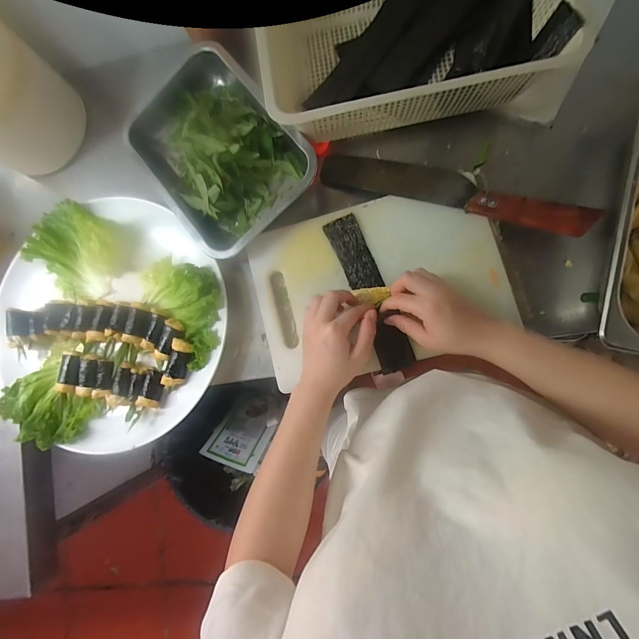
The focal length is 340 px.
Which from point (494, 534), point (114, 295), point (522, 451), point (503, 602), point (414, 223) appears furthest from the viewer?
point (114, 295)

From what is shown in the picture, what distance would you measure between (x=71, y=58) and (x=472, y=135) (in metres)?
0.589

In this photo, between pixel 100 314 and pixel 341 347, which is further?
pixel 100 314

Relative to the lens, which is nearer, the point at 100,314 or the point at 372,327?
the point at 372,327

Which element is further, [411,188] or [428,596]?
[411,188]

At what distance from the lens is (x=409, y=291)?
388mm

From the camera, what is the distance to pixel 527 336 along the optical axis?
0.355m

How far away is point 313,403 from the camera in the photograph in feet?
1.210

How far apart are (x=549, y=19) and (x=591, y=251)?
26.6cm

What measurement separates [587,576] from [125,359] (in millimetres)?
496

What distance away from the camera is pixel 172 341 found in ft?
1.457

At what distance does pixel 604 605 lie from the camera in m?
0.144

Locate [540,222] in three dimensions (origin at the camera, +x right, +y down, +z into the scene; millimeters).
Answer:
(253, -111, 389)

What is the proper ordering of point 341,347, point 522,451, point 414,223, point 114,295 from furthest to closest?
point 114,295
point 414,223
point 341,347
point 522,451

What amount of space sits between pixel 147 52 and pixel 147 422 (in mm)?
588

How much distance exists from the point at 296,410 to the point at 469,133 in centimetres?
41.9

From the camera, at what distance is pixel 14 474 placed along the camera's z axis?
1.753 ft

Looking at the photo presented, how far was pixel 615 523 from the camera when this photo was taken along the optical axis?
0.157m

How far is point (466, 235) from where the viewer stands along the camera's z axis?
0.416 m

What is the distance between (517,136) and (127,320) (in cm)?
56.8

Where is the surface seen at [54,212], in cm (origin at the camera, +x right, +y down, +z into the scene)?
(-37.0, -14.9, 47.4)

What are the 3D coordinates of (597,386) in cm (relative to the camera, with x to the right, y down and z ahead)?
(24.9, 6.0, 30.3)

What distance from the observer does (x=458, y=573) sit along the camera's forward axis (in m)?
0.184
